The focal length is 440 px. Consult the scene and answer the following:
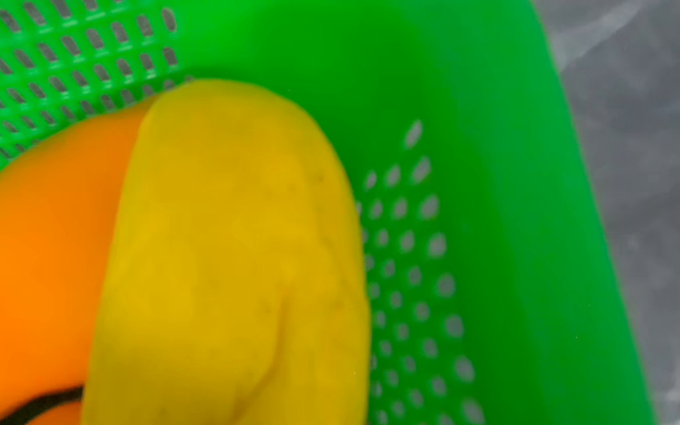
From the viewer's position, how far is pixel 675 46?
0.648 ft

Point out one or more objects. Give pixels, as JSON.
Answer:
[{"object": "soft yellow mango", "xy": [215, 332]}]

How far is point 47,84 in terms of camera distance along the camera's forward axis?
11.1cm

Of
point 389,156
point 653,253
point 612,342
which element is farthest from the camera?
point 653,253

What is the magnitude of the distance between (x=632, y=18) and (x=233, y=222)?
0.18 meters

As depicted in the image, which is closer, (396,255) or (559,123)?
(559,123)

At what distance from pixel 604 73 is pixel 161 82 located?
15.7cm

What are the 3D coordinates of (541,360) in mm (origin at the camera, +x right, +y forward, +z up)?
(29, 77, -21)

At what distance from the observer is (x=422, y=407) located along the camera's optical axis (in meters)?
0.10

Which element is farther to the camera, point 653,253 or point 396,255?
point 653,253

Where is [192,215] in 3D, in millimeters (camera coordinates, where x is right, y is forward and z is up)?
(-25, 70, 0)

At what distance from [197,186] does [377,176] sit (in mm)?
47

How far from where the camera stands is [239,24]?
0.11 meters

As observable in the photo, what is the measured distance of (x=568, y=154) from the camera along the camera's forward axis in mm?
79

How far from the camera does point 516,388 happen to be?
3.18 inches

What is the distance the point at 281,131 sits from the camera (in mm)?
84

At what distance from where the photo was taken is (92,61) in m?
0.11
